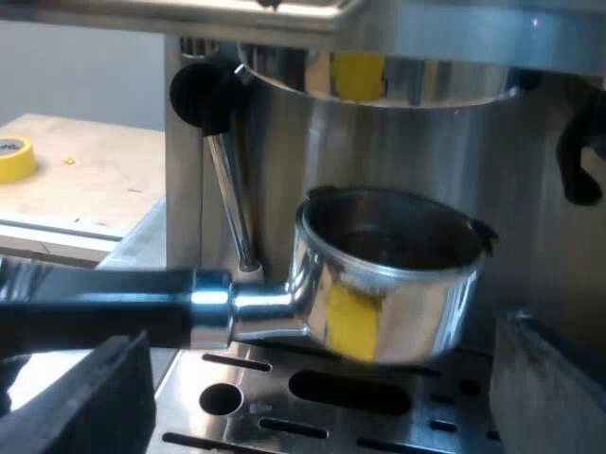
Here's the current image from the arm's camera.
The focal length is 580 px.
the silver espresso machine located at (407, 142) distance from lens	25 cm.
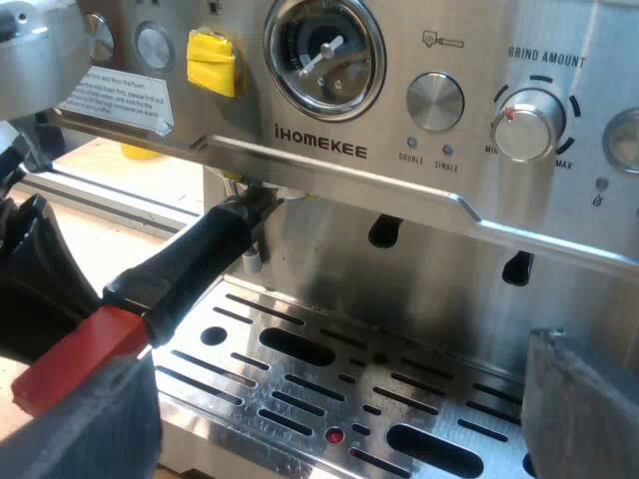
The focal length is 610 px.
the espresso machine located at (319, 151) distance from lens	24 cm.
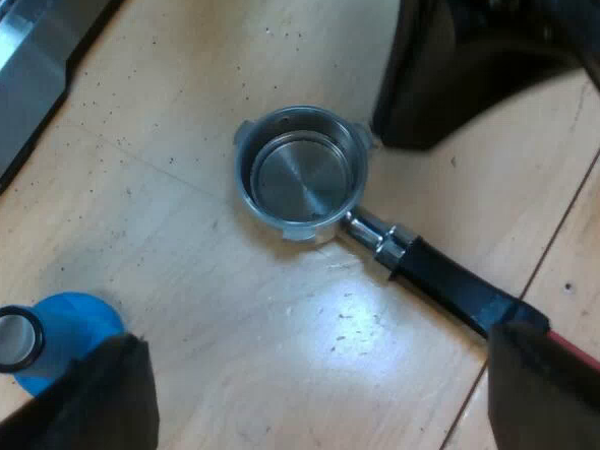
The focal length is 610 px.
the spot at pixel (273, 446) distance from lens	28 cm.
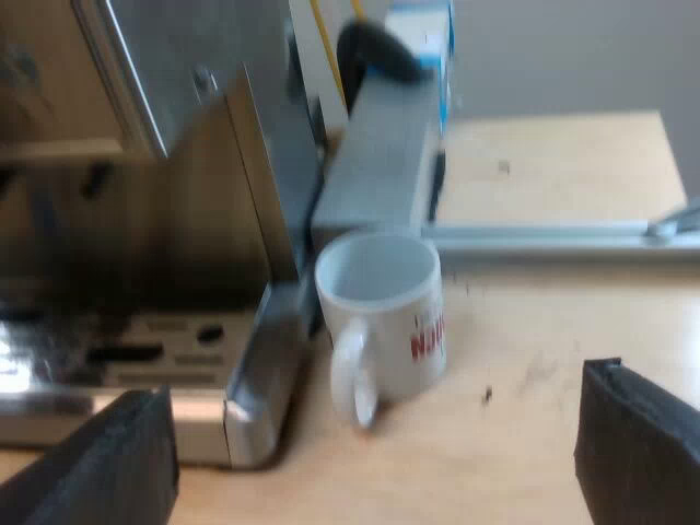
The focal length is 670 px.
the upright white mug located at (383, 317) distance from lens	40 cm.
